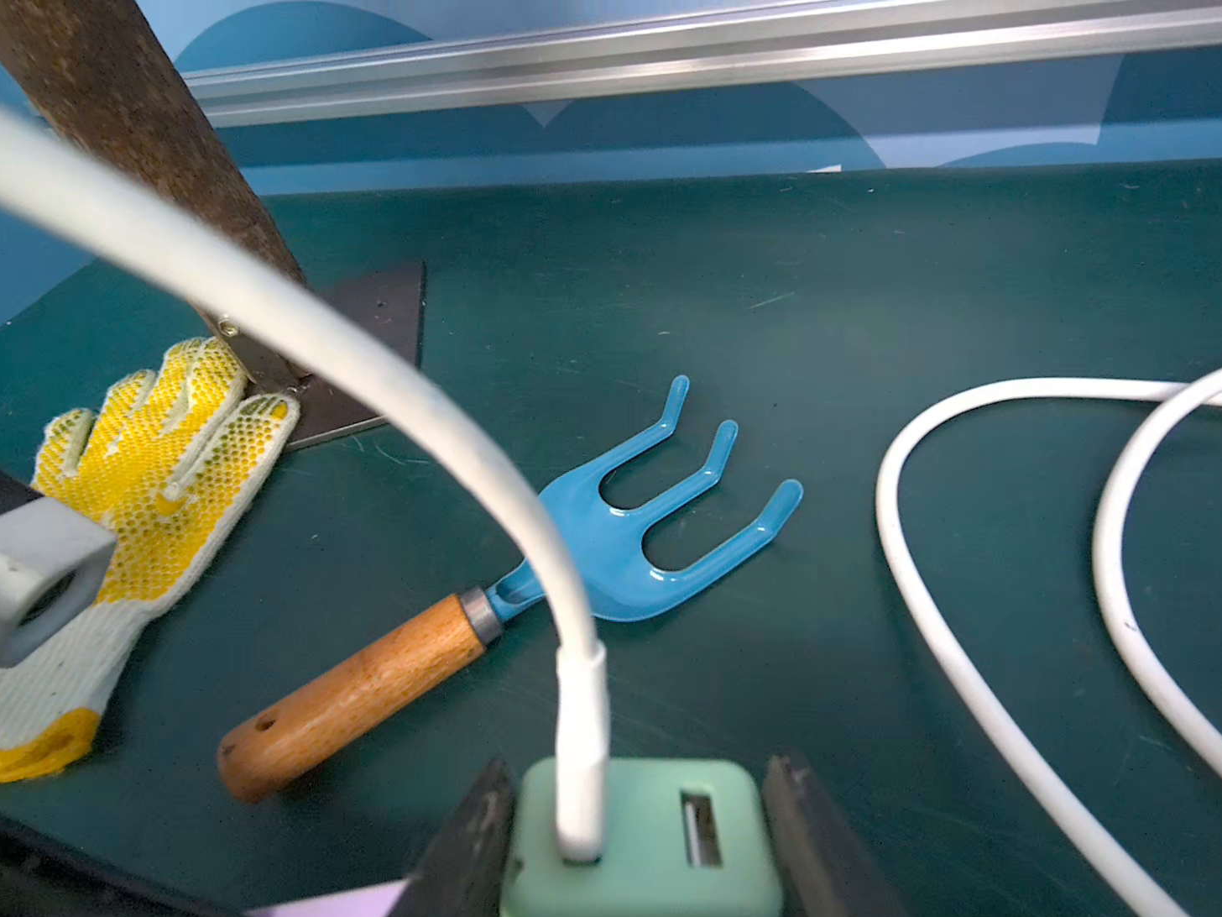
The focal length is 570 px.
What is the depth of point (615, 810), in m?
0.078
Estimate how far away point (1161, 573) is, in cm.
18.0
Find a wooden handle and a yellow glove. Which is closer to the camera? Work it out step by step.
Wooden handle: at (336, 708), depth ≈ 18.0 cm
Yellow glove: at (162, 470), depth ≈ 27.0 cm
Depths: 18.0 < 27.0
Closer: wooden handle
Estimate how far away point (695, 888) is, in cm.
7.1
